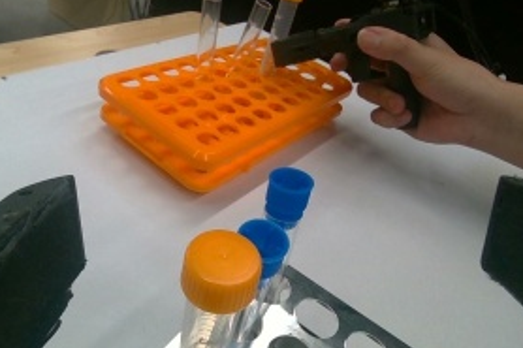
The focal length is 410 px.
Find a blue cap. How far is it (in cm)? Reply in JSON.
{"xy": [290, 187], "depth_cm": 15.0}
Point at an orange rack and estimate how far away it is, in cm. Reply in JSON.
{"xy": [209, 115], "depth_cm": 32.7}
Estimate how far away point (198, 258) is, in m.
0.105
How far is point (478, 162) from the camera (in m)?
0.474
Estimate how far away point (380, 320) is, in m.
0.270
